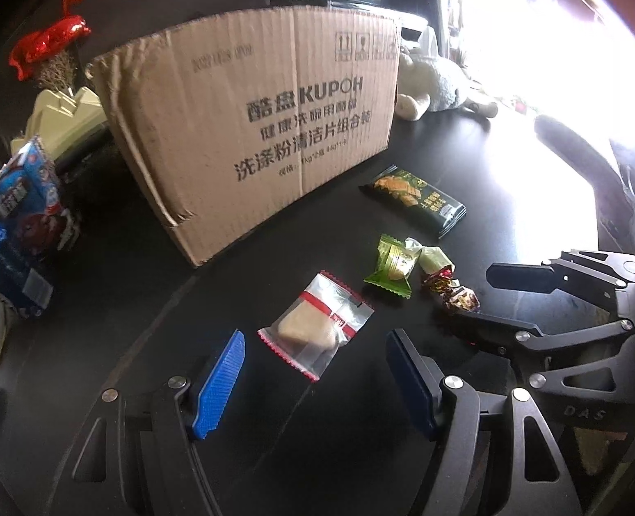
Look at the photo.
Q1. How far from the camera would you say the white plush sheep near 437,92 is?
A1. 32.1 cm.

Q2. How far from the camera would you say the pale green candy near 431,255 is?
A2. 16.5 cm.

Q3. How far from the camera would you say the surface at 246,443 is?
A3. 10.5 cm.

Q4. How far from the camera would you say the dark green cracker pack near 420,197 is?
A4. 19.9 cm.

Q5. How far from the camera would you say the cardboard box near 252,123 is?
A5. 12.7 cm.

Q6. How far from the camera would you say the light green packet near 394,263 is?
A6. 15.9 cm.

